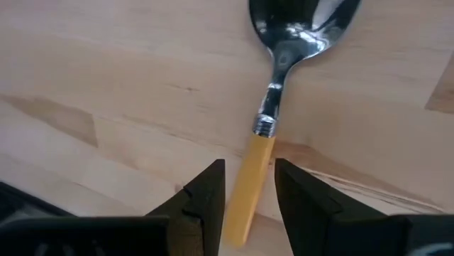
Input: A horizontal line sweeps down the photo from the top edge. Which of the spoon at (273, 121) or the yellowish handle at (247, 185) does it touch first?
Output: the spoon
Input: If objects in the photo were listed from top to bottom, which of the yellowish handle at (247, 185) or the spoon at (273, 121) would come later?
Output: the yellowish handle
